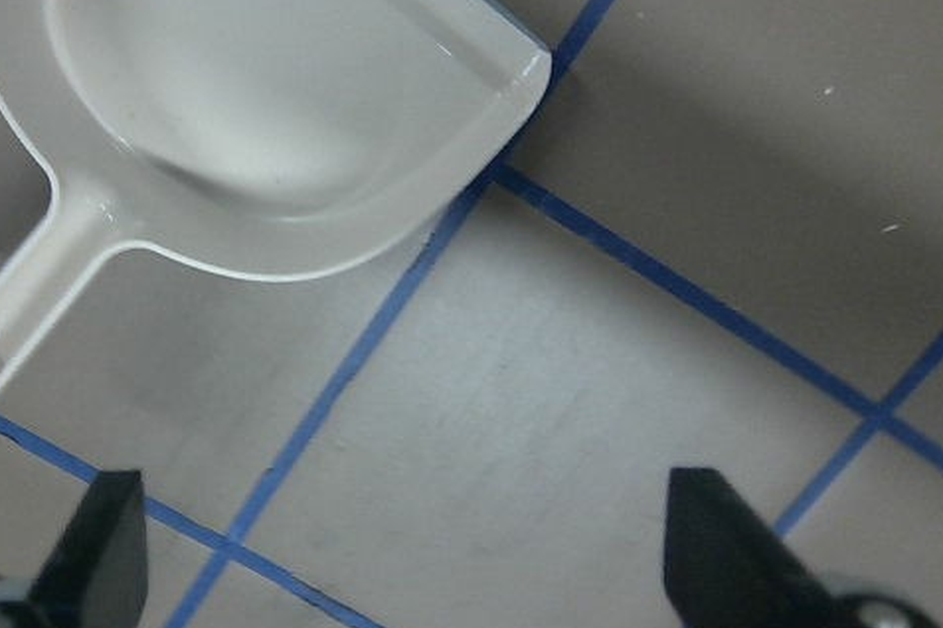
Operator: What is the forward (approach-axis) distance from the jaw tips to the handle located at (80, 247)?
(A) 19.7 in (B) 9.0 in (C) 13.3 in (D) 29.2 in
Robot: (B) 9.0 in
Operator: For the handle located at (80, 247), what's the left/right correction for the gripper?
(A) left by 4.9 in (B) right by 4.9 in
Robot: (A) left by 4.9 in
